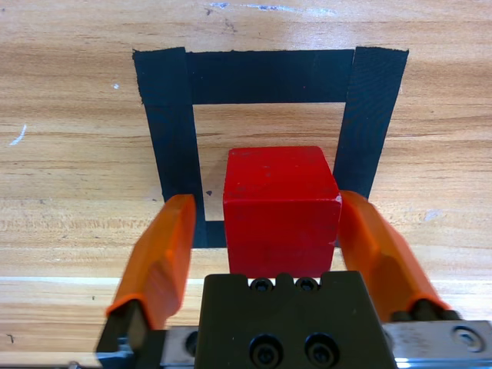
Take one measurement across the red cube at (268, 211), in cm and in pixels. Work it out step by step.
Actual size: about 3.9 cm
Opposite edges: (224, 213), (340, 210)
Size in the image = sqrt((340 - 224)^2 + (213 - 210)^2) = 116 px
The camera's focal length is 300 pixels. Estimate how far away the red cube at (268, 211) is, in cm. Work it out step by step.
Distance from the camera = focal length * actual size / size in the image = 300 * 3.9 / 116 = 10.1 cm
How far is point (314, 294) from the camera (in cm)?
7.5
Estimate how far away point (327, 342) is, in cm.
6.6
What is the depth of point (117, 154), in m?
0.137
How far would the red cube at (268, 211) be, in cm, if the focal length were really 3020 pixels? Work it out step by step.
Distance from the camera = focal length * actual size / size in the image = 3020 * 3.9 / 116 = 101.5 cm
